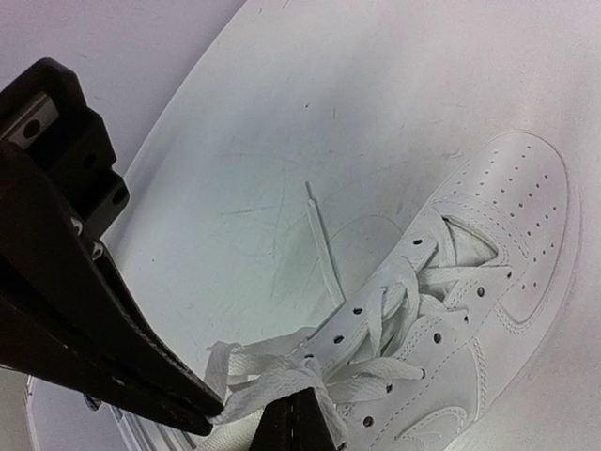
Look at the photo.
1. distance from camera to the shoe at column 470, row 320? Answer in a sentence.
That's 4.2 inches.
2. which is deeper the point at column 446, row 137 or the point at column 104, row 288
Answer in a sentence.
The point at column 446, row 137 is further away.
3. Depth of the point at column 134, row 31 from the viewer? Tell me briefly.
17.8 inches or so.
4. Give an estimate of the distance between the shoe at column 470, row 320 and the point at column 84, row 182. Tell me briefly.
About 6.0 inches, straight-line.
